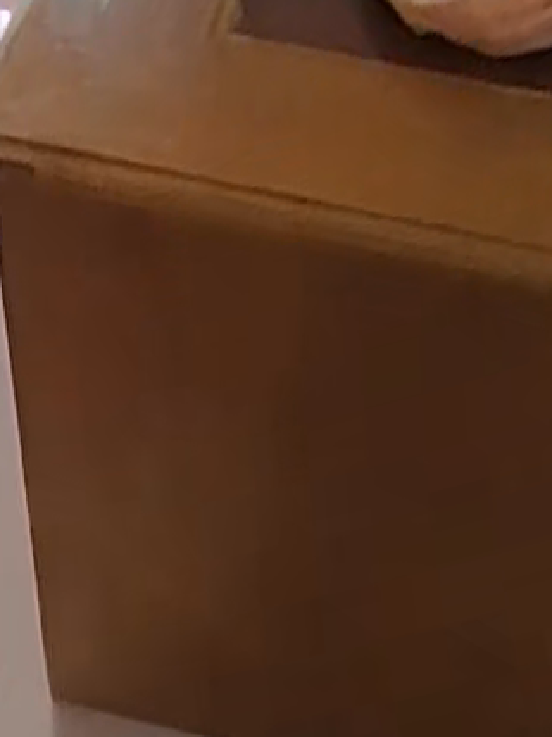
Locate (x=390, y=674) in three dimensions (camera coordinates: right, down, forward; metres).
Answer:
(0.107, 0.283, 1.042)

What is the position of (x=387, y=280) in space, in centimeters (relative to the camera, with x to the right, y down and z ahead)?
(7.0, -5.4, 76.2)

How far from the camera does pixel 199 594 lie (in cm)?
97.8

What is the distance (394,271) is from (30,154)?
277 millimetres

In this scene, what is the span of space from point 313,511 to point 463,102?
1.278 ft

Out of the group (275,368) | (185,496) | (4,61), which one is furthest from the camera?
(185,496)

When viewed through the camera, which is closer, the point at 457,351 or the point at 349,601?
the point at 457,351

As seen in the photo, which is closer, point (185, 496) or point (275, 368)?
point (275, 368)

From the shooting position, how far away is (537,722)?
3.500ft

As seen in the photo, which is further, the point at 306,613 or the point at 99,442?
the point at 306,613

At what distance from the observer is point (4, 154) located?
570mm

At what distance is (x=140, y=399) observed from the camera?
0.833 meters

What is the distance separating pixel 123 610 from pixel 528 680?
1.233ft

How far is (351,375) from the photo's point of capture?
828 mm

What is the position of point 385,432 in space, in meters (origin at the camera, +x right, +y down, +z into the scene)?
(0.082, 0.050, 0.878)

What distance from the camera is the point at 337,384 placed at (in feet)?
2.728

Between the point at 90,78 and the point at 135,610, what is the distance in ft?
1.778

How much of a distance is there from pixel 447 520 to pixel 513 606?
11.7 centimetres

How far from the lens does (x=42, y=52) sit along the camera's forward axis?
59.2 cm

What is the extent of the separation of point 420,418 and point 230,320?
187 millimetres

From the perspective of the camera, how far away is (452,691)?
1.053 metres

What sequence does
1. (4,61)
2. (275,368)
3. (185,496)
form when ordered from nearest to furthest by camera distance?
(4,61) < (275,368) < (185,496)

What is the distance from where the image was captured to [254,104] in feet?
2.017
